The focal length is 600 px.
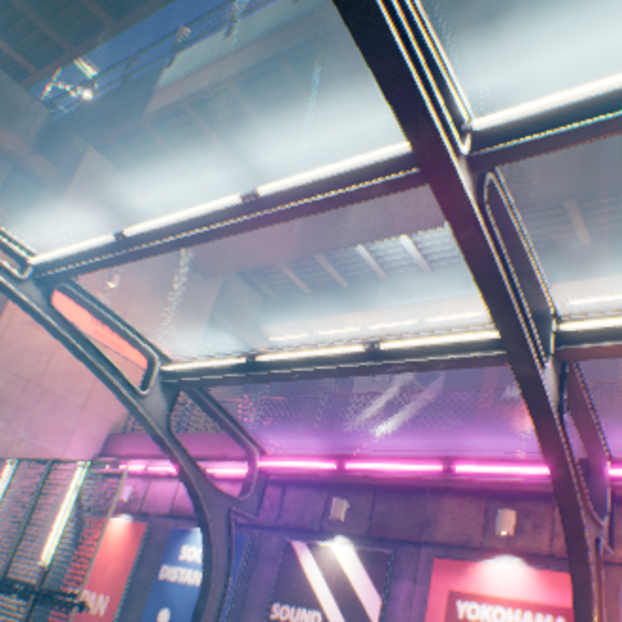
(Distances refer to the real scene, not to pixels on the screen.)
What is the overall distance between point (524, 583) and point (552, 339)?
15.5 feet

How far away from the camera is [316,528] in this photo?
12456 millimetres

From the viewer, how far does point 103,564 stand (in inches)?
612

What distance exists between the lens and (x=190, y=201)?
21.9 metres

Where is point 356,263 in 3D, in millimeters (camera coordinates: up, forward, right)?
(1617, 22496, 1739)

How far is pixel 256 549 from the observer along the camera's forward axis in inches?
517

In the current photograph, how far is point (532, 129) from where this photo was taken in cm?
529

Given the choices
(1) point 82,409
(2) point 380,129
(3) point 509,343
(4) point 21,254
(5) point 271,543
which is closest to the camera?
(3) point 509,343

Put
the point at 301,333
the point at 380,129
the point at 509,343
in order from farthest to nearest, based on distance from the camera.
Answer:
the point at 301,333, the point at 380,129, the point at 509,343

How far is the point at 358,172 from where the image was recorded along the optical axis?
6.37 metres

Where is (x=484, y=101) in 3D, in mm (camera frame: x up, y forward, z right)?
(5050, 15227, 4317)

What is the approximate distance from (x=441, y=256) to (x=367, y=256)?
8.34 ft

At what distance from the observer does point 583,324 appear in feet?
22.4

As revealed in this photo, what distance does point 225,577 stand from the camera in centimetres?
1185

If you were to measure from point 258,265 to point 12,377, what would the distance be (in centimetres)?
839

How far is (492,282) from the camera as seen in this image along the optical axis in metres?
5.84

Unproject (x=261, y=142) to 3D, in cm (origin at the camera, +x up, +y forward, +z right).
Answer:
(487, 1874, -139)

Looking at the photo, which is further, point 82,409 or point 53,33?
point 82,409

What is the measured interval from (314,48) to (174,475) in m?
11.3

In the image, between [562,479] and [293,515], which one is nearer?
[562,479]

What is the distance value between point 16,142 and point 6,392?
7.35 metres

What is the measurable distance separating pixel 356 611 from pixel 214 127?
13971mm

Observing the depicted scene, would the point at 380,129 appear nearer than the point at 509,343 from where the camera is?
No
